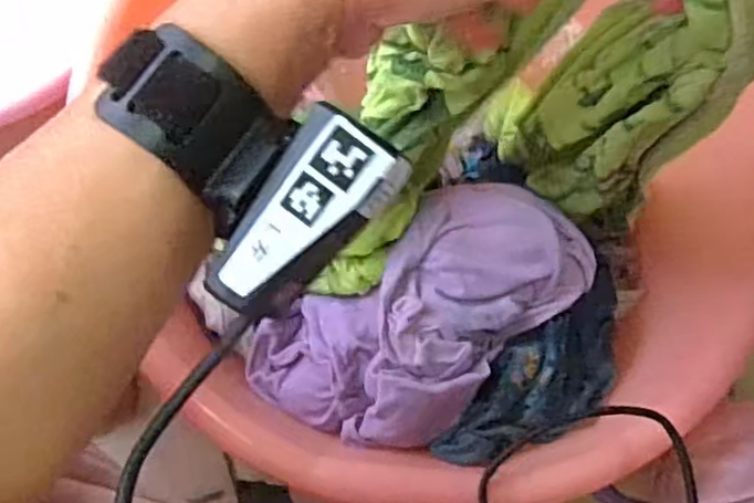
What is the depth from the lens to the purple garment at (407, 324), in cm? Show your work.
Edge pixels: (298, 417), (563, 215)
Physical size across the view ≈ 22.0 cm
Size in pixels = √((563 − 298)² + (417 − 215)²) = 333 px
Focal length ≈ 780 px
Distance = focal length × physical size / size in pixels = 780 × 22.0 / 333 = 51.5 cm
